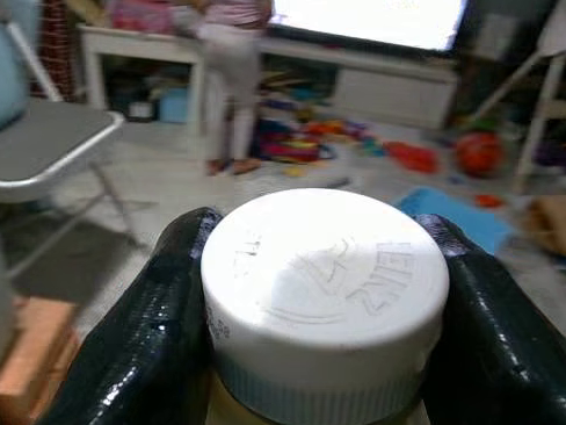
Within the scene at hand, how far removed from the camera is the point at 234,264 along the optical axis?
0.228 feet

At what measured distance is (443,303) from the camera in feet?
0.213

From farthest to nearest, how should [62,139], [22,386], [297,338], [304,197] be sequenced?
[62,139], [22,386], [304,197], [297,338]

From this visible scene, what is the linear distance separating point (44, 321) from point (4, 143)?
368 millimetres

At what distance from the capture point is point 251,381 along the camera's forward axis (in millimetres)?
65

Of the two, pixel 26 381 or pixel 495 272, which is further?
pixel 26 381

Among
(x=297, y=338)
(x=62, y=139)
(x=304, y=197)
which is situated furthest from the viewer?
(x=62, y=139)

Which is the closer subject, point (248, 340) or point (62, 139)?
point (248, 340)

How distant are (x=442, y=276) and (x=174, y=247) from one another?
40 mm

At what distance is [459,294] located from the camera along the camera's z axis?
0.221 feet

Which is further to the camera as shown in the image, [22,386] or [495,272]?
[22,386]

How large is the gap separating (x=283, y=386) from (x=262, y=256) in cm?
1.9

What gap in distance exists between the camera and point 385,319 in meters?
0.061

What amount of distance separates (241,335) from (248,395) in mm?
11

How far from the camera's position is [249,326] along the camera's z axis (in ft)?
0.198

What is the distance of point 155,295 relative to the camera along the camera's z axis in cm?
6.3

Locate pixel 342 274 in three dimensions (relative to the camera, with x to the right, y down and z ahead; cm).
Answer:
(0.8, 0.9, 6.7)

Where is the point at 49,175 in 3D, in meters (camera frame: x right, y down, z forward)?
(-0.441, -0.069, 0.872)

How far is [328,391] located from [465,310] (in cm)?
2.2

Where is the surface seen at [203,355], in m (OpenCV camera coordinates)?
(-0.011, 0.020, 0.067)

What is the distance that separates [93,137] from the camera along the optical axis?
99.0 cm

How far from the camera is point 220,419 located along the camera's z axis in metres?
0.073
